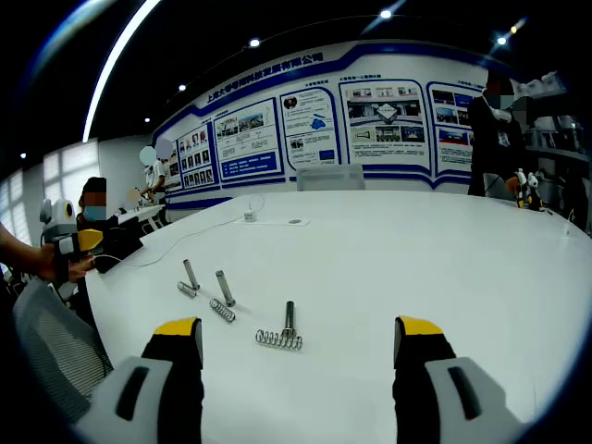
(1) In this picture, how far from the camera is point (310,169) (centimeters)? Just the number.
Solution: 120.7
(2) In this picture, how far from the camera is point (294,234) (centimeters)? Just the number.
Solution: 51.7
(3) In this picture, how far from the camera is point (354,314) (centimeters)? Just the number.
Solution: 22.6
